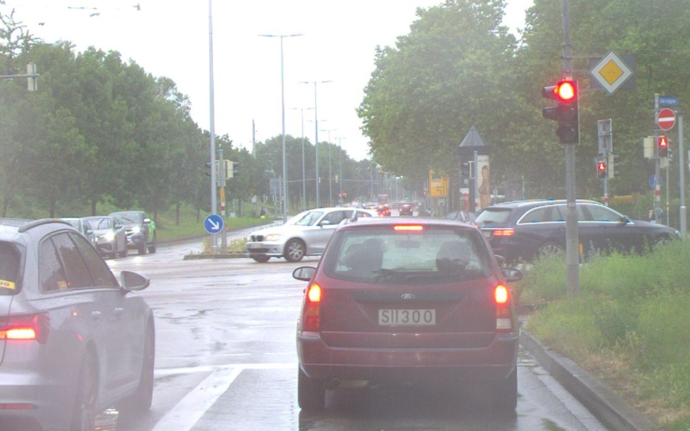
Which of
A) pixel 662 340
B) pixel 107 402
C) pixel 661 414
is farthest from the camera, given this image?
pixel 662 340

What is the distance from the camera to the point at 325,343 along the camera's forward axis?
45.3ft

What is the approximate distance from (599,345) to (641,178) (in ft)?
12.0

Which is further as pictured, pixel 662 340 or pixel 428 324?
pixel 662 340

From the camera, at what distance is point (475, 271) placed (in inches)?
573

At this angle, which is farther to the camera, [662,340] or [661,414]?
[662,340]

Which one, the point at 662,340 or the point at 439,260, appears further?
the point at 662,340

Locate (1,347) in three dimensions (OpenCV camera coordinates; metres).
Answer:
(-1.87, 0.72, 10.45)

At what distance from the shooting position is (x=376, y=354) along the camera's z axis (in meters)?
13.7

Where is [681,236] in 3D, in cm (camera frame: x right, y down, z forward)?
(257, 16, 1448)

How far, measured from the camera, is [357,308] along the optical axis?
13.8 meters

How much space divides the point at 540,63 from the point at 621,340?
3.74m

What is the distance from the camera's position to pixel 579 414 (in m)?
14.4

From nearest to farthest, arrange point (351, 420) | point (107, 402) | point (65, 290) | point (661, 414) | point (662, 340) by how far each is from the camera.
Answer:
1. point (65, 290)
2. point (107, 402)
3. point (661, 414)
4. point (351, 420)
5. point (662, 340)

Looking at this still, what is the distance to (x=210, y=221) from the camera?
2315 inches

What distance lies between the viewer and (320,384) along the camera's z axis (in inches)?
550

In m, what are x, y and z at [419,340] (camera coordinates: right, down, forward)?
(0.54, 0.90, 13.73)

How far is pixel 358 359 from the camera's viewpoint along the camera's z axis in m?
13.7

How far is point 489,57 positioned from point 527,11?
1.55 feet

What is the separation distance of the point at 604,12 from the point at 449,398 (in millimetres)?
3162

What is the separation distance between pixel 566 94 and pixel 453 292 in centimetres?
199

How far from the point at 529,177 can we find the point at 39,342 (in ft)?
17.2

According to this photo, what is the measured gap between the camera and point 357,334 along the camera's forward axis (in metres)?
13.8
